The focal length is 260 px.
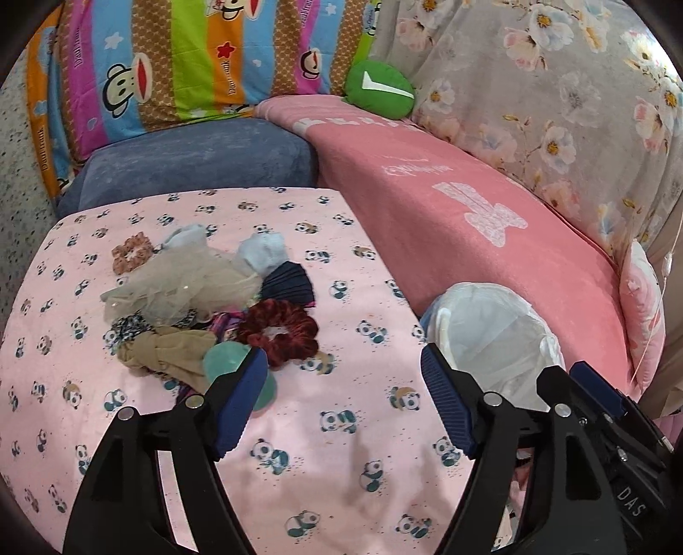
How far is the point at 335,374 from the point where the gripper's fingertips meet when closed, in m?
0.147

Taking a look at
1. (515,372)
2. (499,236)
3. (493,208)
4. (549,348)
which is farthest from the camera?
(493,208)

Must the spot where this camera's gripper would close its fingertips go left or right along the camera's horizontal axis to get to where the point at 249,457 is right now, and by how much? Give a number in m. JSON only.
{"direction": "left", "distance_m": 0.082}

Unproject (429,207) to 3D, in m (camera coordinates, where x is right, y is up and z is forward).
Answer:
(0.178, 0.142, 0.505)

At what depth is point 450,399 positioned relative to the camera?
8.2cm

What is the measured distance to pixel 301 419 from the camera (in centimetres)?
22.1

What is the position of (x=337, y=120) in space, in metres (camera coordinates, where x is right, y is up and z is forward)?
(-0.019, 0.551, 0.806)

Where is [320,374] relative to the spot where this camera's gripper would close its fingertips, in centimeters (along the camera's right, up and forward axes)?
(-2.2, -6.6, 12.7)

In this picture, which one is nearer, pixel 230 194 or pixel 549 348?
pixel 549 348

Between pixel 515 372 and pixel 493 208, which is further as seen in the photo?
pixel 493 208

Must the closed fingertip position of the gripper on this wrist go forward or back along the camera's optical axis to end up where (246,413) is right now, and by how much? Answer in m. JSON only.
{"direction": "back", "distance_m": 0.044}

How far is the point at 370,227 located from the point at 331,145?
0.270 meters

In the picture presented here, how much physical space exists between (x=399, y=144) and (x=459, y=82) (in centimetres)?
52.6

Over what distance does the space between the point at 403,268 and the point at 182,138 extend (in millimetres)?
794

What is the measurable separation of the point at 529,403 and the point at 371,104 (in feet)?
4.177

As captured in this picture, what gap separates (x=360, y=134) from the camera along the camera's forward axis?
0.734 meters

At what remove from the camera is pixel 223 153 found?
2.009 feet

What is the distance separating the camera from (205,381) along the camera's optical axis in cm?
20.6

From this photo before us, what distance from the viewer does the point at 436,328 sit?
0.319m

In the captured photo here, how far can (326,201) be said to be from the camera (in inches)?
19.65

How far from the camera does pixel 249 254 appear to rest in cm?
29.8

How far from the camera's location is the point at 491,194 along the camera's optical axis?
0.655 metres

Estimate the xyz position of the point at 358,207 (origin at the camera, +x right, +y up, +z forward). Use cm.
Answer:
(4.2, 18.0, 66.0)

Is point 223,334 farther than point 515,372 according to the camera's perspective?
No

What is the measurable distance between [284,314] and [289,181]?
618 millimetres

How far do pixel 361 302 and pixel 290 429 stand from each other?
0.182 m

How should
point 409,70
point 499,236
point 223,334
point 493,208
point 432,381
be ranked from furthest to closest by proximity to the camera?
point 409,70 > point 493,208 > point 499,236 > point 223,334 > point 432,381
